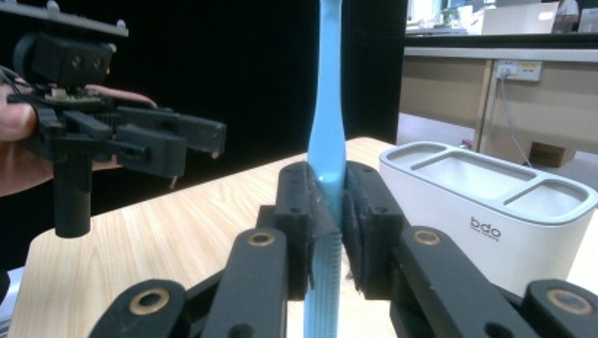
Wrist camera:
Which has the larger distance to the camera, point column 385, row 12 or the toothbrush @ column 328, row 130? The more distant is point column 385, row 12.
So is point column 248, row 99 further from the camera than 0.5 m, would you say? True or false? True
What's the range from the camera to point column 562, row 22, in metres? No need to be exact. Maybe 1.39 m.
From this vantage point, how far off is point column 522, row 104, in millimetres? 1428 mm.
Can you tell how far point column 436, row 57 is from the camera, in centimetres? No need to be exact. 167 cm.
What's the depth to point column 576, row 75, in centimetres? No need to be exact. Depth: 124 cm.
